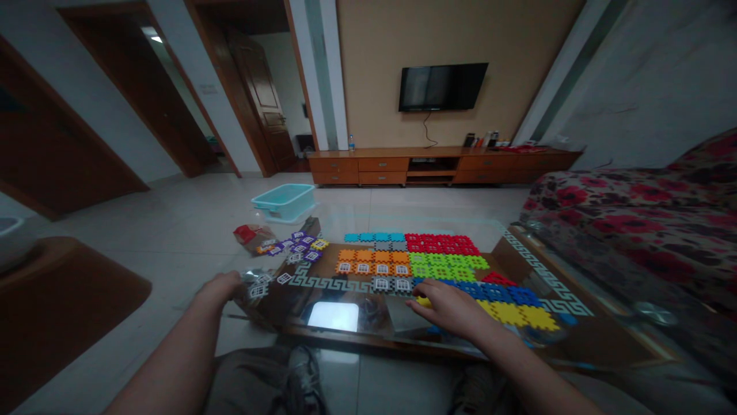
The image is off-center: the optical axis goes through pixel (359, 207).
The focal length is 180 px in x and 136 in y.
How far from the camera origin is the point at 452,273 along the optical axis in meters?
0.477

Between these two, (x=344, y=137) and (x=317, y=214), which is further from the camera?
(x=317, y=214)

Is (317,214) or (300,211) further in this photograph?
(317,214)

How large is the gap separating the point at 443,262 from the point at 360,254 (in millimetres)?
243

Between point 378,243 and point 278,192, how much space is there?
557mm

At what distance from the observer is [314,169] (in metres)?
1.898

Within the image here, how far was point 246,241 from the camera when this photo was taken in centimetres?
113.5

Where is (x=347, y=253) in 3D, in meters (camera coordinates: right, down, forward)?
(-0.037, 0.196, 0.570)

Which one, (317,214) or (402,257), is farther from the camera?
(317,214)

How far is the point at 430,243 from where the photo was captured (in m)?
0.601

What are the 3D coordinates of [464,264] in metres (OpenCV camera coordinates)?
(0.301, 0.216, 0.508)

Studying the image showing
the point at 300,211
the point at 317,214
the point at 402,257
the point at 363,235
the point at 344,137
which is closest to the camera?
the point at 402,257

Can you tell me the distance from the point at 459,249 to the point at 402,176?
4.954ft

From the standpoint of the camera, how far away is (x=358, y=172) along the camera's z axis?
1902 mm

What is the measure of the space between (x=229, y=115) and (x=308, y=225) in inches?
86.43

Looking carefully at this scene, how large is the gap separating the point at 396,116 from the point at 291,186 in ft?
5.393

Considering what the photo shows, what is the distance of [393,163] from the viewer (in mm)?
1858

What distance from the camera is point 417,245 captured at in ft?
1.928

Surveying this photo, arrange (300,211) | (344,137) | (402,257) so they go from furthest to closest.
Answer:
(344,137) > (300,211) > (402,257)

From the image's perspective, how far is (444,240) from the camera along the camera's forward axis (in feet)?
2.008

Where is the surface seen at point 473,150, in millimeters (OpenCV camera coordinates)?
(1325, -848, 2056)

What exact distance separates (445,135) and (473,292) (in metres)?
2.102

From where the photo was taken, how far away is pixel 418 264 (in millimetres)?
512
